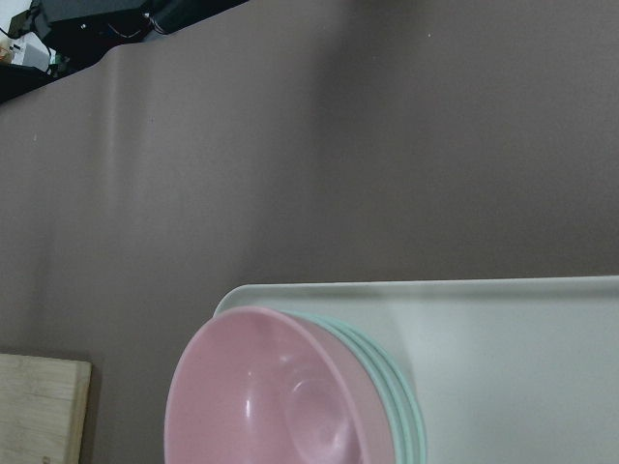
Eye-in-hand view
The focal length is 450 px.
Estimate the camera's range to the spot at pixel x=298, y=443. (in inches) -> about 10.9 in
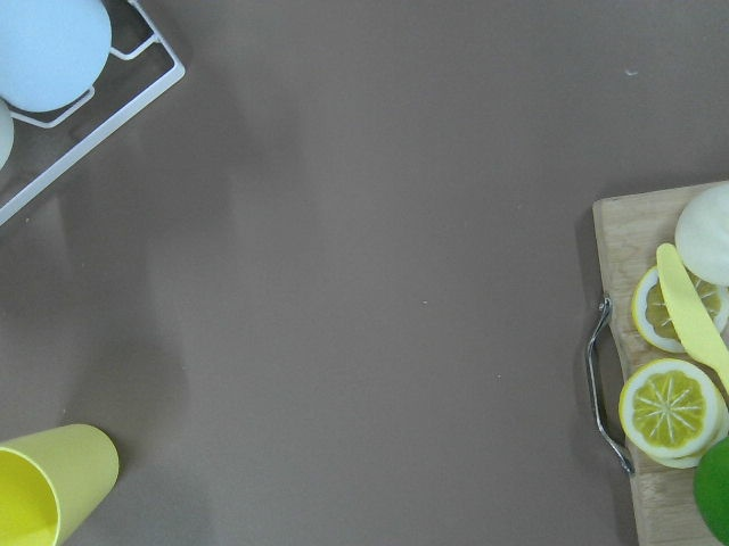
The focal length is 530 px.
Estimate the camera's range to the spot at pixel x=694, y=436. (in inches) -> about 12.3 in
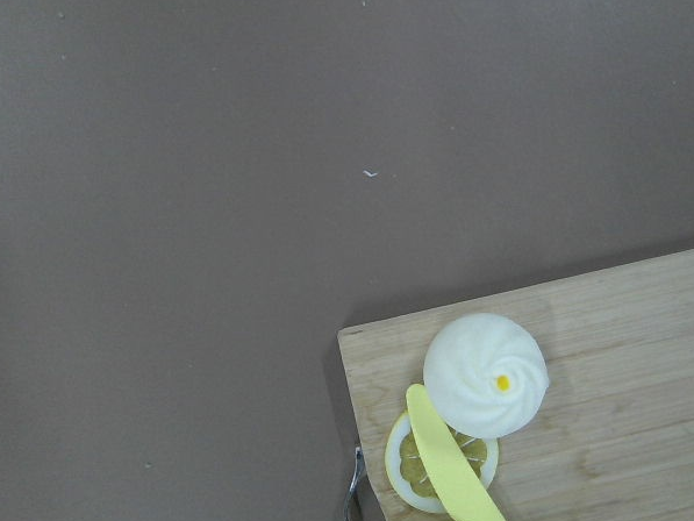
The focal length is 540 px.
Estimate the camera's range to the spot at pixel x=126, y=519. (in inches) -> about 11.6 in
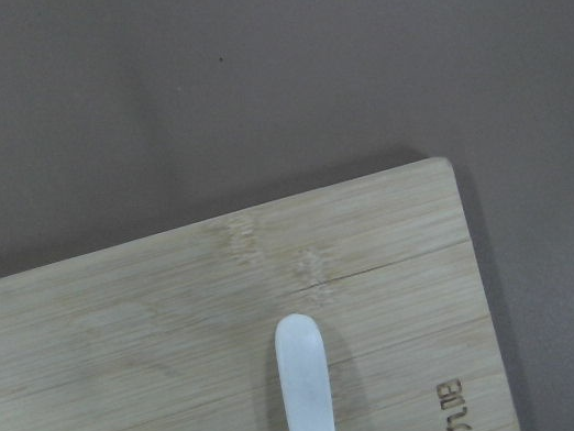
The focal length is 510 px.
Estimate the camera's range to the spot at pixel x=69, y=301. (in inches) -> about 7.3 in
